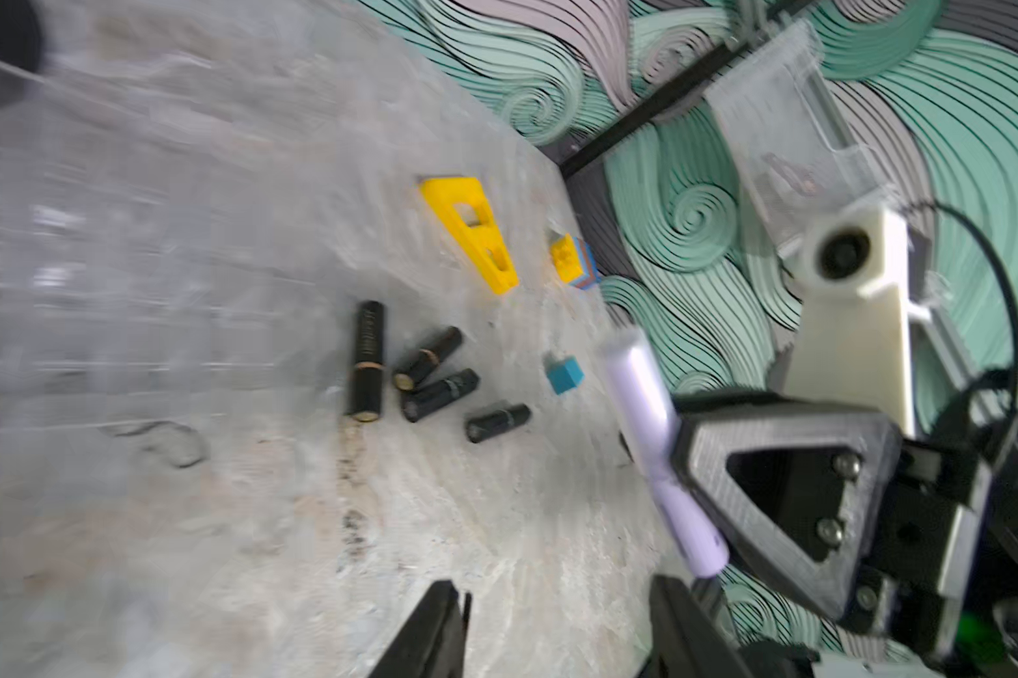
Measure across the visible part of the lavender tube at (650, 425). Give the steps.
Physical size ≈ 8.2 cm
Edge pixels: (615, 333), (708, 577)
Size in pixels = sqrt((708 - 615)^2 + (577 - 333)^2) = 261 px
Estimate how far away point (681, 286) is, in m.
0.79
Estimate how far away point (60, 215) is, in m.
0.20
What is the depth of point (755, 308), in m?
0.73
